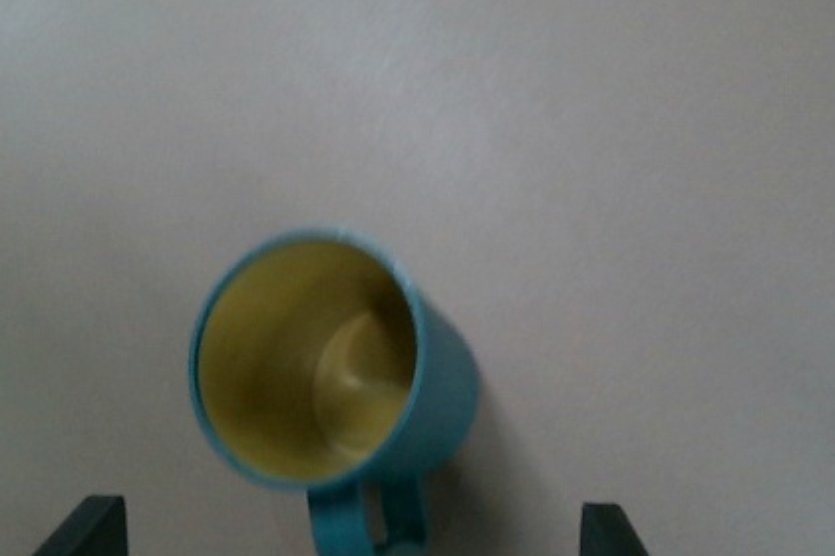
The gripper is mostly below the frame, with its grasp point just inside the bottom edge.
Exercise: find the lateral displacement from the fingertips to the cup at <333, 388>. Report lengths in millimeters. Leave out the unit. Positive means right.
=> -21
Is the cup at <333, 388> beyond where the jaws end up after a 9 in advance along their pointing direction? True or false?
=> False.
